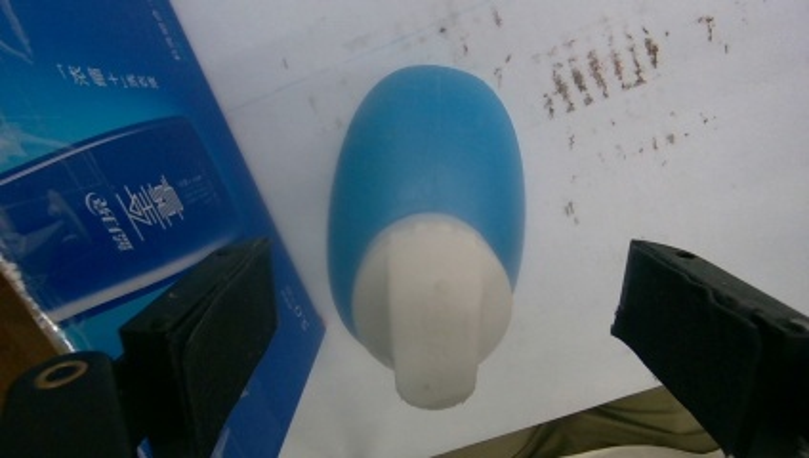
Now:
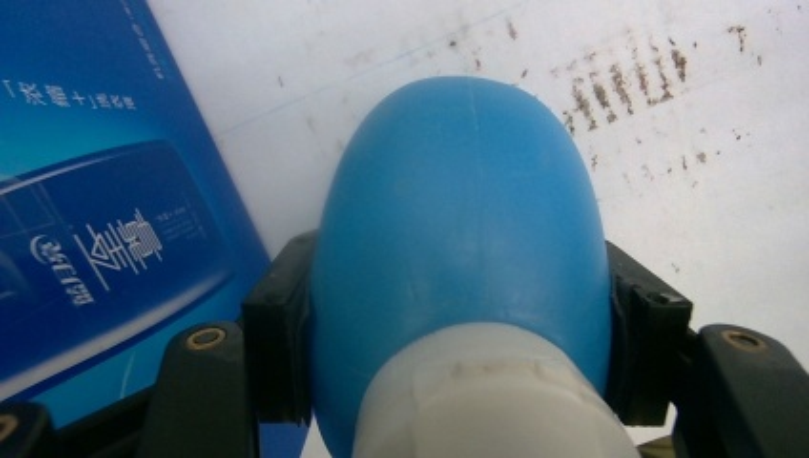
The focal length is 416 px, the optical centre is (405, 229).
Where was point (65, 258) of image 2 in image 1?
[111, 212]
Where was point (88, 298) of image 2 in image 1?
[129, 245]
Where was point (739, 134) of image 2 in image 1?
[706, 117]
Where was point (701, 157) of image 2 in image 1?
[670, 138]
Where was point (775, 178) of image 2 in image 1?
[738, 159]
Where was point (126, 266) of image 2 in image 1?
[156, 222]
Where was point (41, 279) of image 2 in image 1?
[94, 227]
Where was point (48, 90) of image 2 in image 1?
[90, 72]
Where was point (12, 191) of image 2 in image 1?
[69, 156]
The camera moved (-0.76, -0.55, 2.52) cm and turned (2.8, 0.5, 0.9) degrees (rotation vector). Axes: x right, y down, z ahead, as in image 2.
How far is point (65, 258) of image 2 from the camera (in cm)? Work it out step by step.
Same point in image 1: (111, 212)
Lens distortion: small
Without the rotation = (111, 212) rotated by (-2.8, -0.5, -0.9) degrees = (106, 237)
Disparity in x = 106 − 65 = 41 px
Pixels from centre = 106 − 405 = -299 px
Depth = (focal length × move right − pixels from centre × move ahead) / disparity = (416 × (-0.76) − (-299) × 2.52) / 41 = (-316.16 − (-753.48)) / 41 = 437.32 / 41 = 10.7 cm
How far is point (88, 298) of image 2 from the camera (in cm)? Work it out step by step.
Same point in image 1: (129, 245)
Lens distortion: small
Without the rotation = (129, 245) rotated by (-2.8, -0.5, -0.9) degrees = (123, 270)
Disparity in x = 123 − 88 = 35 px
Pixels from centre = 123 − 405 = -282 px
Depth = (focal length × move right − pixels from centre × move ahead) / disparity = (416 × (-0.76) − (-282) × 2.52) / 35 = (-316.16 − (-710.64)) / 35 = 394.48 / 35 = 11.3 cm
